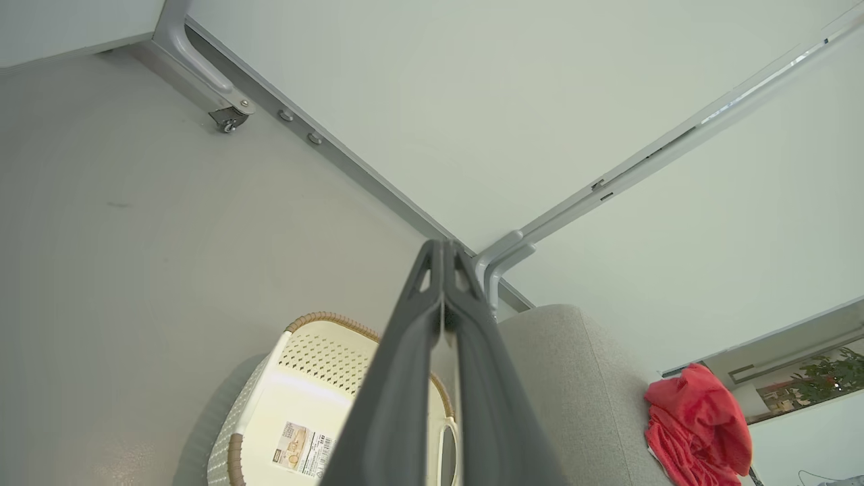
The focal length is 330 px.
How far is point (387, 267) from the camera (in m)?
0.817
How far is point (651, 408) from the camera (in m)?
0.536
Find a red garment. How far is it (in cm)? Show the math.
Pixel: (697, 434)
Edges: (655, 454), (741, 412)
Span in pixels = sqrt((741 - 655)**2 + (454 - 412)**2) = 96 px
Real span ~ 13.7 cm
Depth = focal length * real span / span in pixels = 330 * 13.7 / 96 = 47.1 cm
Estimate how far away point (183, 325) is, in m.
0.450
